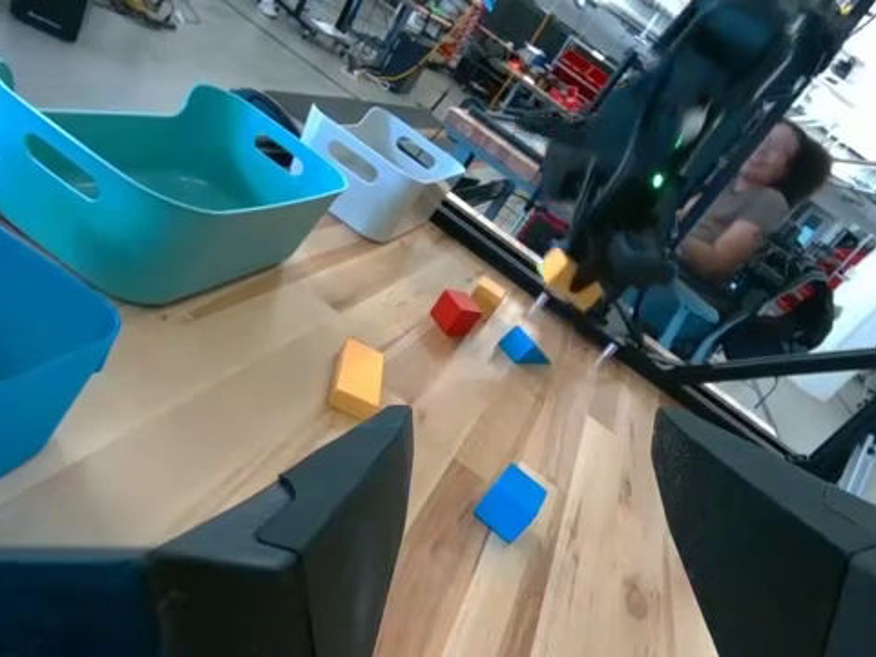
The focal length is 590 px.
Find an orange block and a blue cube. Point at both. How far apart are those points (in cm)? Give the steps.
Orange block: pixel (358, 384), depth ≈ 37.8 cm
Blue cube: pixel (508, 508), depth ≈ 35.8 cm
Gap in the image plane ≈ 12.0 cm
Depth gap = 37.8 − 35.8 = 2.0 cm
Total distance = √(gap in the image plane² + depth gap²) = √(12.0² + 2.0²) = 12.2 cm
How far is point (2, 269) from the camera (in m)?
0.236
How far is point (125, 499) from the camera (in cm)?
24.7
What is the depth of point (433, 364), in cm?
47.9
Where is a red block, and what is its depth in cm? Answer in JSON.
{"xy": [455, 311], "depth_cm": 53.2}
